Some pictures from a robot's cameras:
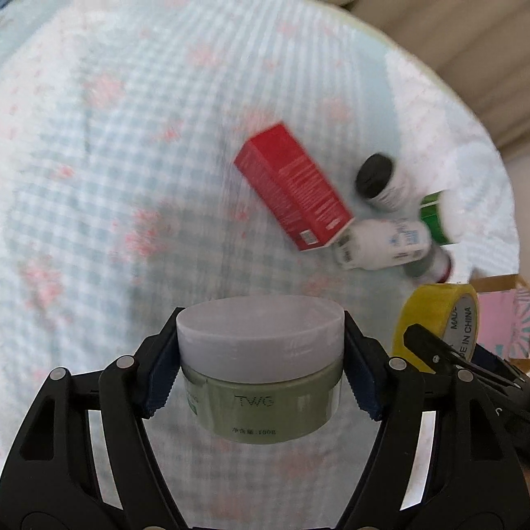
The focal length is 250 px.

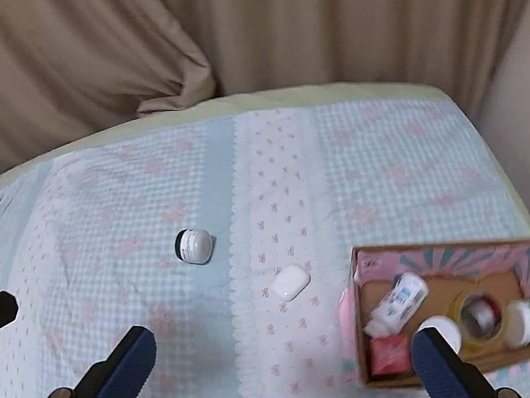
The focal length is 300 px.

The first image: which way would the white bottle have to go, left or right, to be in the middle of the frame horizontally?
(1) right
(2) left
(2)
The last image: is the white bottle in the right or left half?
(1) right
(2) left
(1)
